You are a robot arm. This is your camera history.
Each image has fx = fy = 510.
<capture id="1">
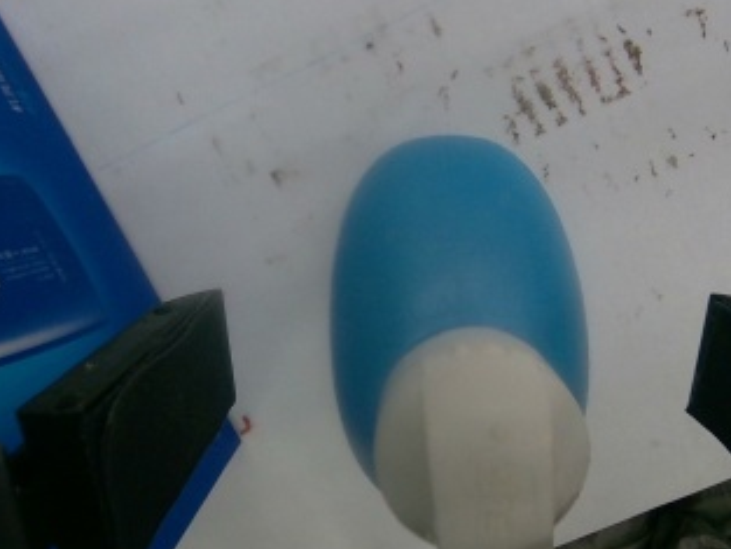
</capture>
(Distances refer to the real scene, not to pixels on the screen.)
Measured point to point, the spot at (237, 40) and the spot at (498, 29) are 12.2 centimetres apart.
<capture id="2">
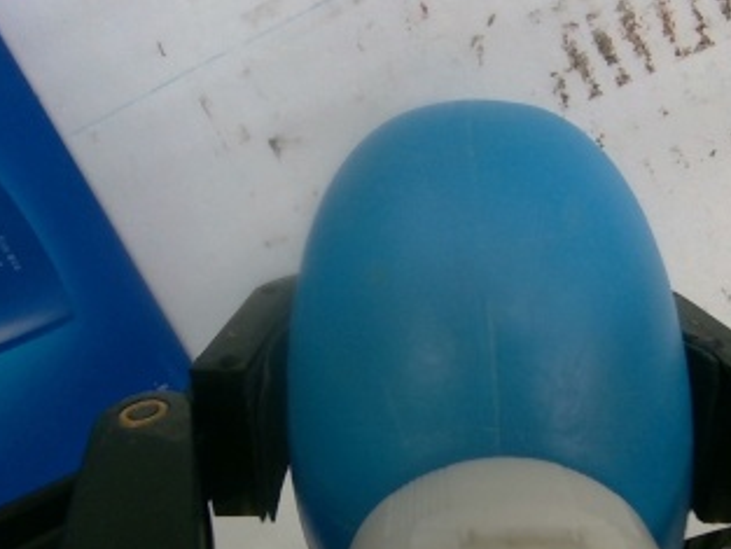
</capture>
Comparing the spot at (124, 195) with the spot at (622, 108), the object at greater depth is the spot at (124, 195).
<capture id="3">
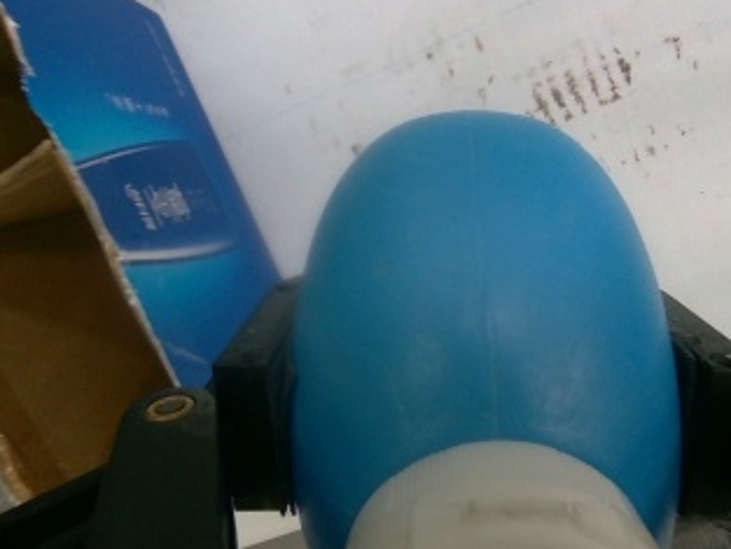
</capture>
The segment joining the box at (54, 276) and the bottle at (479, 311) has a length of 29.7 centimetres.
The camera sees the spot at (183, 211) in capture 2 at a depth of 22.7 centimetres.
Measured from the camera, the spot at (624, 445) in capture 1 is 27.0 centimetres away.
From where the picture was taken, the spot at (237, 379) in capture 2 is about 7.1 centimetres away.
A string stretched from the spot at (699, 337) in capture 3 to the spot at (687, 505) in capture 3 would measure 2.6 centimetres.
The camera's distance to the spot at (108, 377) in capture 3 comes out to 30.7 centimetres.
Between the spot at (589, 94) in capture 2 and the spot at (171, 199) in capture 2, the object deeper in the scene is the spot at (171, 199) in capture 2.
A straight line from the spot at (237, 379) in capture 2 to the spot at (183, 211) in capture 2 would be 17.3 centimetres long.
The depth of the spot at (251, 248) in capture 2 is 22.8 centimetres.
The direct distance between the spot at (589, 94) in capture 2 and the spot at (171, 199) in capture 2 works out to 17.9 centimetres.
